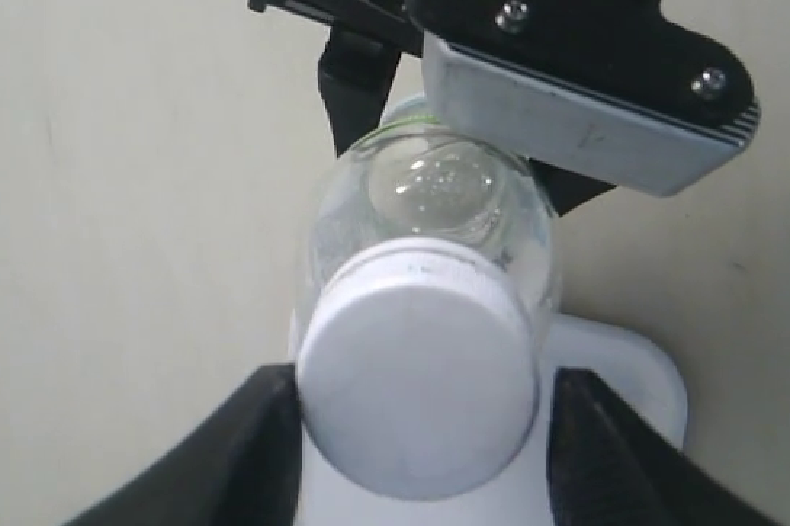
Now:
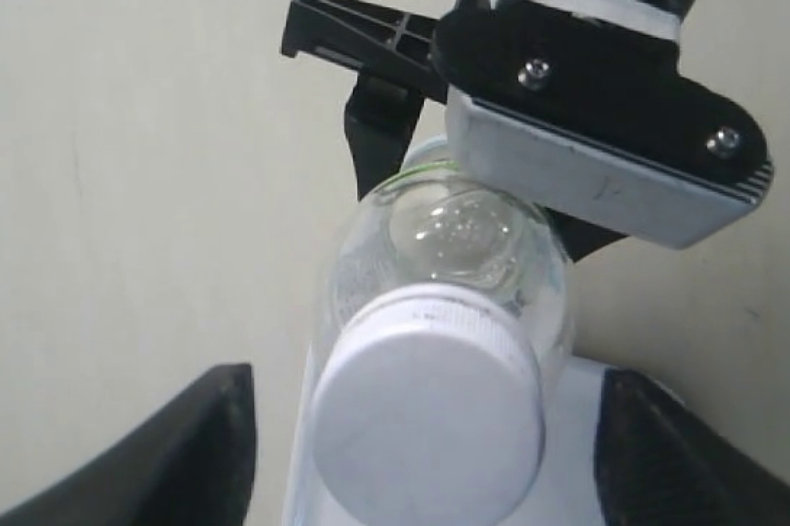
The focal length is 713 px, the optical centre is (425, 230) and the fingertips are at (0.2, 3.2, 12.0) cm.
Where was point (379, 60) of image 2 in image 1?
[352, 12]
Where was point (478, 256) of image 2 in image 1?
[461, 210]
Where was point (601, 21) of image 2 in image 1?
out of view
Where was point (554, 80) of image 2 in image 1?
[533, 22]
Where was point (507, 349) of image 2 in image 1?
[499, 302]
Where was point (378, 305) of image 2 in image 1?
[363, 259]
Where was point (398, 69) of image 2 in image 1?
[372, 21]
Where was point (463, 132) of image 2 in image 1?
[441, 80]
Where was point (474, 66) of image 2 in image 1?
[449, 9]
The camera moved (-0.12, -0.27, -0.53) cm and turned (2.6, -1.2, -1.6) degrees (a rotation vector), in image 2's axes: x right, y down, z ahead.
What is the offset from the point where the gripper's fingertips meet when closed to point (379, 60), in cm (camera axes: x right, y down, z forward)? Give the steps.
Match in image 1: (352, 12)
Lens distortion: small, but there's too little parallax to triangulate reliably
Depth ≈ 22.9 cm
Right of the camera = (x − centre x) × depth ÷ focal length = (379 − 425) × 22.9 ÷ 713 = -1.5 cm
Down from the camera = (y − centre y) × depth ÷ focal length = (60 − 230) × 22.9 ÷ 713 = -5.5 cm
From the fingertips = (right, down, depth) − fingertips = (-1.5, -5.5, 22.9) − (0.2, 3.2, 12.0) = (-1.7, -8.7, 10.9) cm
If I closed now, would that point be between the fingertips? no
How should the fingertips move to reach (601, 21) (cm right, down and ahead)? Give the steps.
Match in image 1: out of view, so can't triangulate
Depth ≈ 15.9 cm
Right of the camera = (x − centre x) × depth ÷ focal length = (601 − 425) × 15.9 ÷ 713 = 3.9 cm
Down from the camera = (y − centre y) × depth ÷ focal length = (21 − 230) × 15.9 ÷ 713 = -4.7 cm
From the fingertips = (right, down, depth) − fingertips = (3.9, -4.7, 15.9) − (0.2, 3.2, 12.0) = (3.7, -7.9, 3.9) cm
If I closed now, would that point be between the fingertips? no
